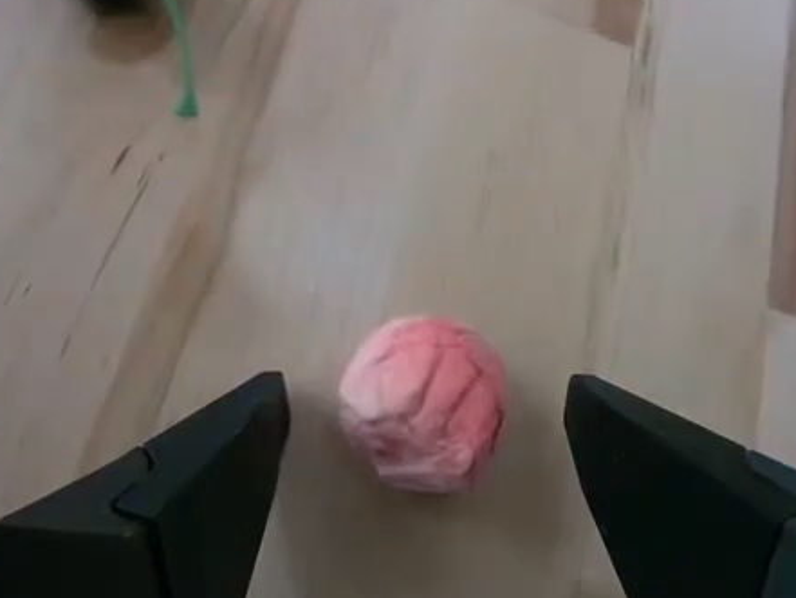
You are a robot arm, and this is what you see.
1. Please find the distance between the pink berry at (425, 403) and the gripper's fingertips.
23 mm.
